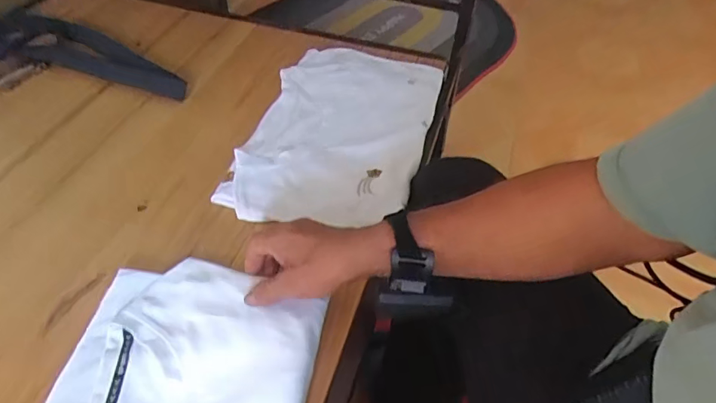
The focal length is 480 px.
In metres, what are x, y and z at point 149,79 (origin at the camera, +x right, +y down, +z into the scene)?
(-0.302, -0.177, 0.691)

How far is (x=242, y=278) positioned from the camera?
492 millimetres

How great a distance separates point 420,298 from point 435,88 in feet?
1.34

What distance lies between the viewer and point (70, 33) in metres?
0.73

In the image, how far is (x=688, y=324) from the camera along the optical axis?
300mm

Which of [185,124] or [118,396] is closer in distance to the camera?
[118,396]

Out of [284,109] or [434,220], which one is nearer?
[434,220]

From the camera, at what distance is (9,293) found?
21.88 inches

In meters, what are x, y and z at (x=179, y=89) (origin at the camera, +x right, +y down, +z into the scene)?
(-0.257, -0.162, 0.690)

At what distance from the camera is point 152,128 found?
653 millimetres

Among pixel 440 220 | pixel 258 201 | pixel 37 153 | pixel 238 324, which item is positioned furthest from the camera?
pixel 37 153

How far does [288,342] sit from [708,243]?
1.096 feet

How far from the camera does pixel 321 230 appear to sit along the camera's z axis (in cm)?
43.8

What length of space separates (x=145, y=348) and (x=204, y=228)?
0.530 ft

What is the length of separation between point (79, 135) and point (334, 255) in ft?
1.52

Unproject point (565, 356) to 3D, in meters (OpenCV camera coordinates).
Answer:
(0.190, 0.142, 0.439)

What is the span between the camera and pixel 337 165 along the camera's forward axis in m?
0.62

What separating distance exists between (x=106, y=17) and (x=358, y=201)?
0.67 metres

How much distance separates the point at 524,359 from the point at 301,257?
0.742ft

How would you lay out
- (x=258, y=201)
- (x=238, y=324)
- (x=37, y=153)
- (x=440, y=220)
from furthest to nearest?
(x=37, y=153) → (x=258, y=201) → (x=238, y=324) → (x=440, y=220)

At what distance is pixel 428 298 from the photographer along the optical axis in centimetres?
43.2

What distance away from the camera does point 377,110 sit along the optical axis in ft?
2.24

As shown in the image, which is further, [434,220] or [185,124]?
[185,124]
